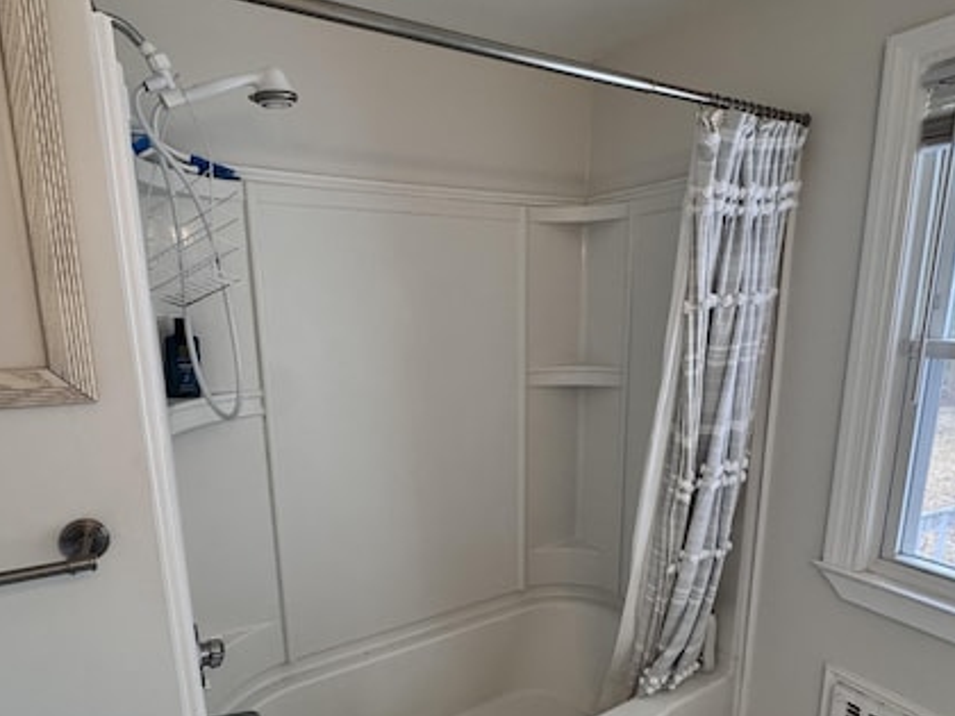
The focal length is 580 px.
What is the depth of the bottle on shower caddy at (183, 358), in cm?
148.3
